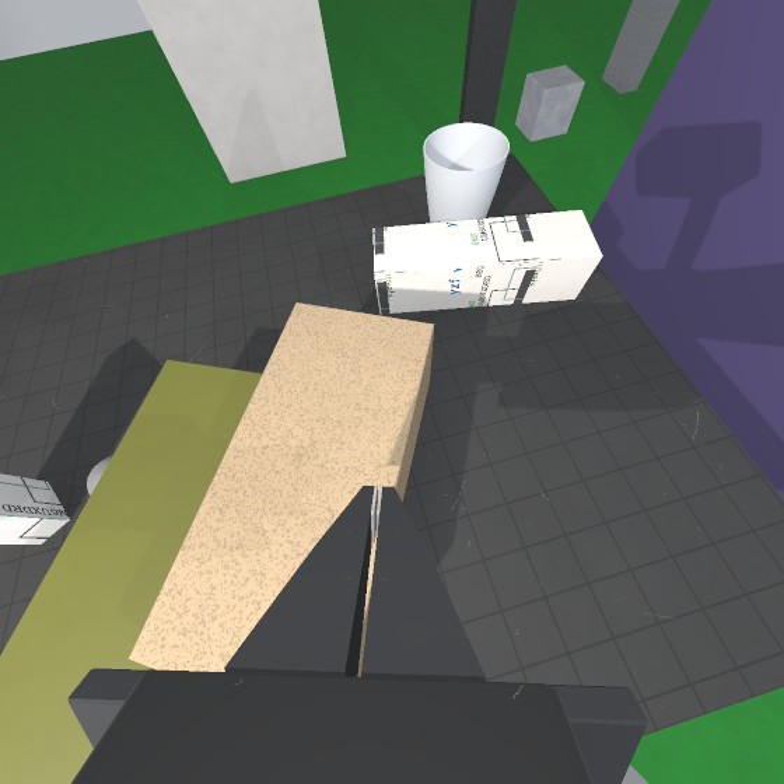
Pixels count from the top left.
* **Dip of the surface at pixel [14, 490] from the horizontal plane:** 90 degrees
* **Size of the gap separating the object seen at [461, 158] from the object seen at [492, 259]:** 0.9 cm
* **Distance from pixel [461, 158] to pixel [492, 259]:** 12.8 cm
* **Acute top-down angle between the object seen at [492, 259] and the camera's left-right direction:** 2 degrees
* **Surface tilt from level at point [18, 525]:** 90 degrees
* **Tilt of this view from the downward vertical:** 26 degrees
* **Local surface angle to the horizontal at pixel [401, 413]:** 0 degrees
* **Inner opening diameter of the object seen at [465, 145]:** 7.2 cm
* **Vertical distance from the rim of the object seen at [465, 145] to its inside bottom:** 9.1 cm
